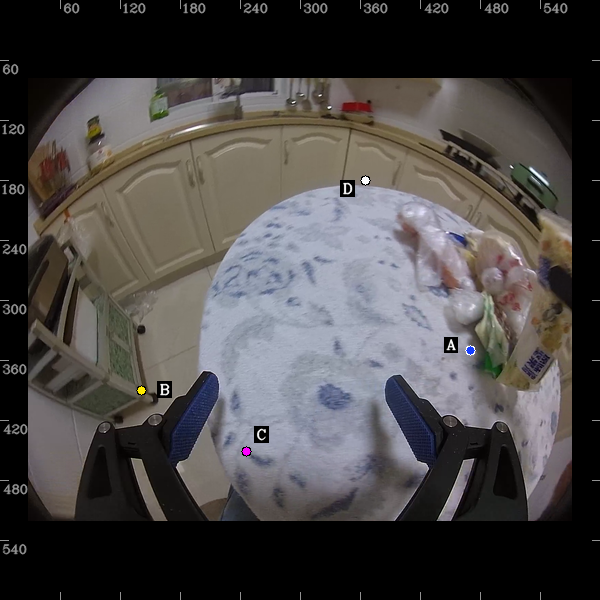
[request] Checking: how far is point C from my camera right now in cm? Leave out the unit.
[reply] 10
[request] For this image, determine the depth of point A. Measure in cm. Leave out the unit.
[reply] 15
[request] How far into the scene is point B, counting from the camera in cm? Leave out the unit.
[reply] 66
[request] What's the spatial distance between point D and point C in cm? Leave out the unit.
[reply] 129
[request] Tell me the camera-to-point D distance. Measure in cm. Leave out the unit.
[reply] 99
